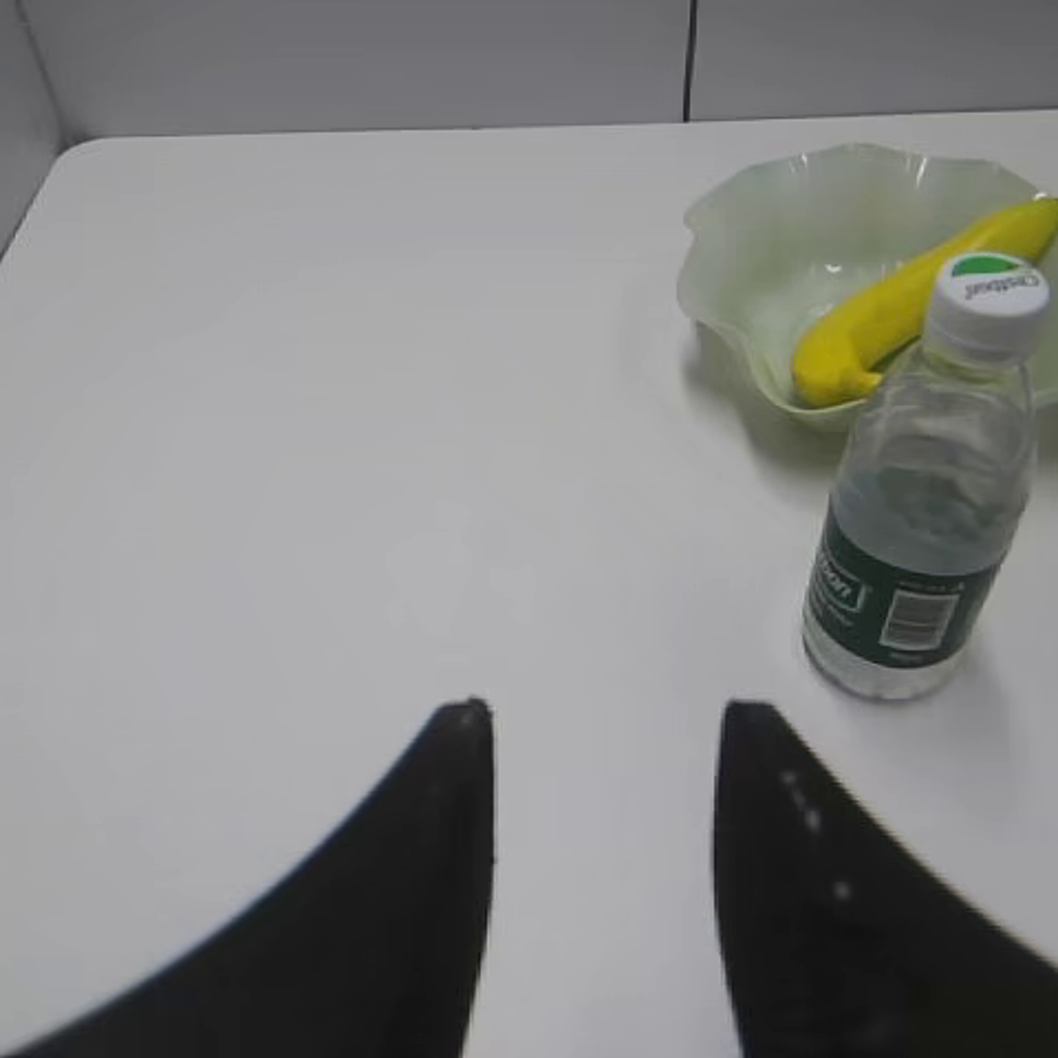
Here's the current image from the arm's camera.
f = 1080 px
Tell me how wide the bottle at (937, 461) is. Answer in centimeters. Leave out the unit. 5.5
Where along the depth axis is the bottle at (937, 461), counting from the camera? Answer in centimeters. Leave out the unit. 32.5
